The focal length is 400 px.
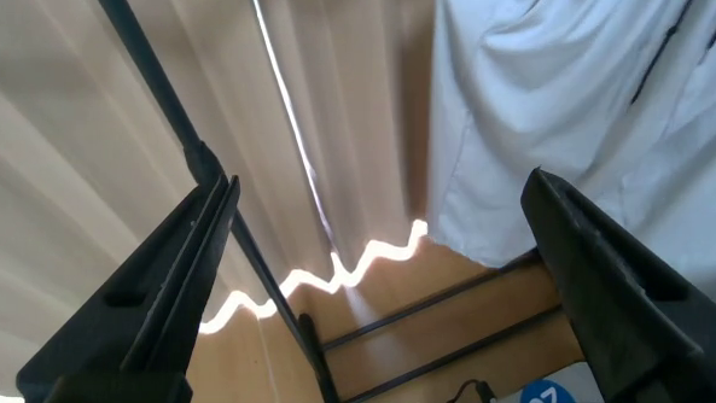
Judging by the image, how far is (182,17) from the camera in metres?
0.594

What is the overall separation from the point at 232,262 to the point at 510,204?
68.1 centimetres

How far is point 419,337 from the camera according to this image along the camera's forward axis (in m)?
1.098

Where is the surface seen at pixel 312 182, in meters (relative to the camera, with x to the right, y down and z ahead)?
(-0.105, -0.043, 0.898)

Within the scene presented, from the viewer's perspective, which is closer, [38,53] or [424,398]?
[38,53]

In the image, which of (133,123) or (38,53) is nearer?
(38,53)

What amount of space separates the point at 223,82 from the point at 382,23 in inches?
11.64

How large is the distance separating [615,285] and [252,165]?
2.692 feet

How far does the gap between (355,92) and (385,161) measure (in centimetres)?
21.0

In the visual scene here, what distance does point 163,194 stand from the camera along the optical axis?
0.796m

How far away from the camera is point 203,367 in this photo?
111.5 centimetres

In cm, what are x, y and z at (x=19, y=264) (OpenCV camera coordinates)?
(-67.6, 12.7, 76.8)

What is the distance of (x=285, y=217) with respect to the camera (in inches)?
39.30

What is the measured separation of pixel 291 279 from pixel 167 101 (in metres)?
0.919

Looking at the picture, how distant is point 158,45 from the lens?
0.594 metres

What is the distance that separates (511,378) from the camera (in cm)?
101.1

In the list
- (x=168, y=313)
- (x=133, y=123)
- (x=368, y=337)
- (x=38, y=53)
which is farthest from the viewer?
(x=368, y=337)

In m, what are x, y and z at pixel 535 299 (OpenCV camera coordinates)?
(0.505, 0.280, 1.130)

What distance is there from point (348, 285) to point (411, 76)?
677 millimetres

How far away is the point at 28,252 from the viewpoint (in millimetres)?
760

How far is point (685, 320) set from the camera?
9.3 cm

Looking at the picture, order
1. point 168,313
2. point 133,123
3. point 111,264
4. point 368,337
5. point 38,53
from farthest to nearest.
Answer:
point 368,337
point 111,264
point 133,123
point 38,53
point 168,313

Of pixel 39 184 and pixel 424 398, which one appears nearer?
pixel 39 184
